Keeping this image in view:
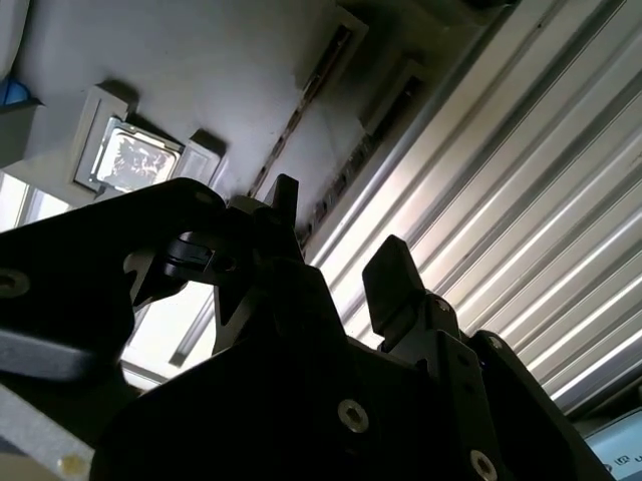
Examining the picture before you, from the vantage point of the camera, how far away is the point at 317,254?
23.8 centimetres

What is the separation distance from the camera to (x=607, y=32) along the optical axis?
0.603ft

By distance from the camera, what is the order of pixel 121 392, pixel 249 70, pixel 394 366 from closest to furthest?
pixel 121 392 < pixel 394 366 < pixel 249 70

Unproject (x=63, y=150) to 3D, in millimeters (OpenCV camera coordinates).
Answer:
(-132, -46, 203)

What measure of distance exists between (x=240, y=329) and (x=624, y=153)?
8.98 inches

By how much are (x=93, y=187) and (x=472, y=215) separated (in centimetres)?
20.8

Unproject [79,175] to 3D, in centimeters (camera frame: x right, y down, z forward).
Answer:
(-12.2, -3.2, 20.0)

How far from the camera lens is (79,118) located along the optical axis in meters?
0.195

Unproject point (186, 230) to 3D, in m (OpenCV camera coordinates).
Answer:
(-0.033, -0.002, 0.097)

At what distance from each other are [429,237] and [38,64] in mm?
219

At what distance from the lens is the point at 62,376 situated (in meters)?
0.062

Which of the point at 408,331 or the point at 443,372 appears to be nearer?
the point at 443,372

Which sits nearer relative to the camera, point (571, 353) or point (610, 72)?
point (610, 72)

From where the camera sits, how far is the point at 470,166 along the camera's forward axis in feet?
0.706

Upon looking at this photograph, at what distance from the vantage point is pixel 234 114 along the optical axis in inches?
7.68

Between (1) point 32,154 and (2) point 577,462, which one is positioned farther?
(1) point 32,154

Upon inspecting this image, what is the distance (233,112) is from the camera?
0.639 ft

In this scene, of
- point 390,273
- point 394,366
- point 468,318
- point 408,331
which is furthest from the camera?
point 468,318

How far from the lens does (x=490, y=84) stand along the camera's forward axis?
0.195 metres

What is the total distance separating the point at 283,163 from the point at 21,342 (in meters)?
0.160

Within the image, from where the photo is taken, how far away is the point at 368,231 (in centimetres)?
23.4

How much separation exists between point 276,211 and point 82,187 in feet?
0.442

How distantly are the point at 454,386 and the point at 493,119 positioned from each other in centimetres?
16.5
